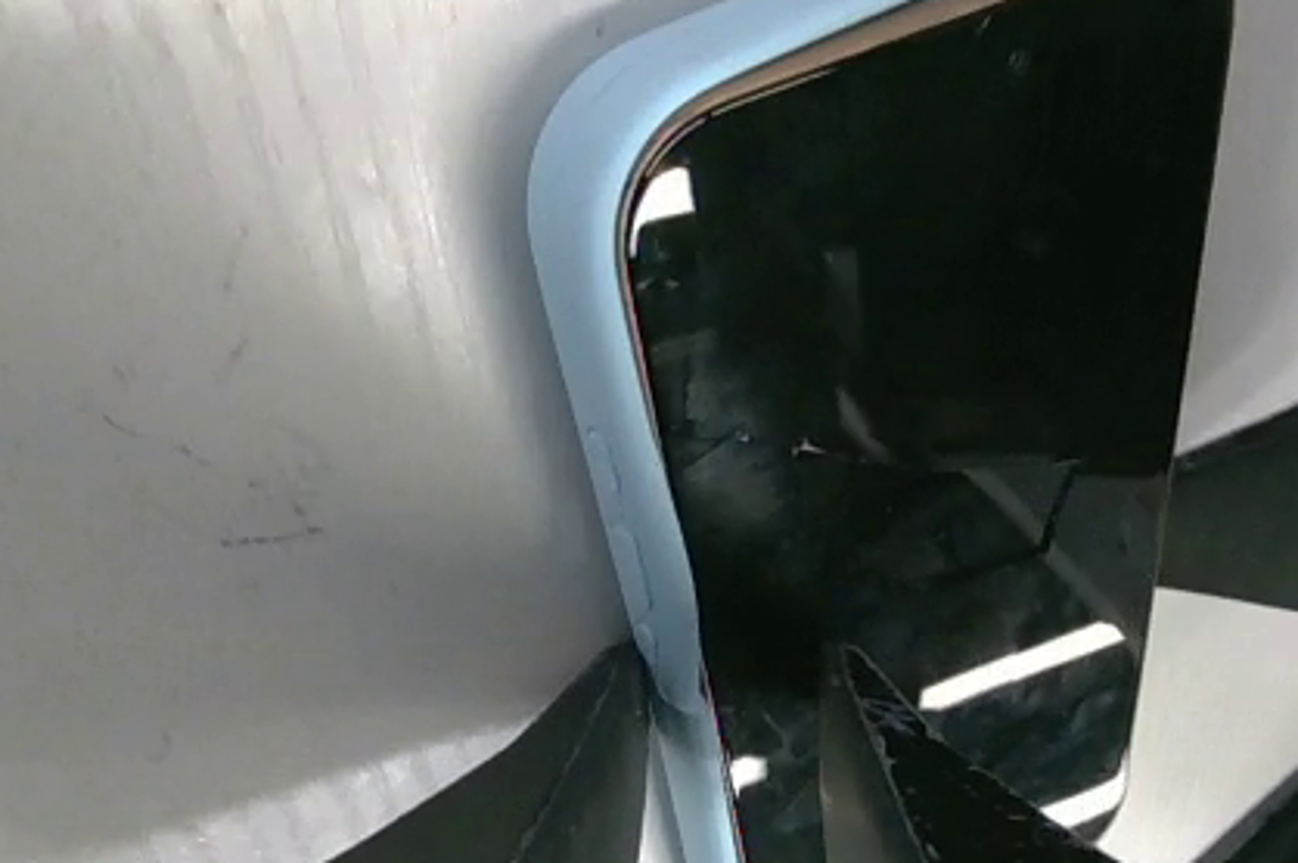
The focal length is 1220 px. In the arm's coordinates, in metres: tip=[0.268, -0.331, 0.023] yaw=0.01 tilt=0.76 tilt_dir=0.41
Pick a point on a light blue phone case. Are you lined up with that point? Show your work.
Light blue phone case: pixel (613, 110)
Going straight down, the gripper lands at: (727, 671)
Gap right in the image ≈ -0.012 m
Gap up in the image ≈ 0.071 m
Image right, in the arm's axes = (cos(yaw), sin(yaw)) = (cos(0.01), sin(0.01)) = (1.000, 0.010)
Image up, in the arm's axes = (-sin(yaw), cos(yaw)) = (-0.010, 1.000)
Move = gap right · image right + gap up · image up = -0.012 · (1.000, 0.010) + 0.071 · (-0.010, 1.000) = (-0.013, 0.071) m
Goal = tip + move = (0.268, -0.331) + (-0.013, 0.071) = (0.255, -0.260) m
Length of the move = √((-0.013)² + 0.071²) = 0.072 m
Lined up (within 0.02 m)? 0.072 ≥ 0.02, so no
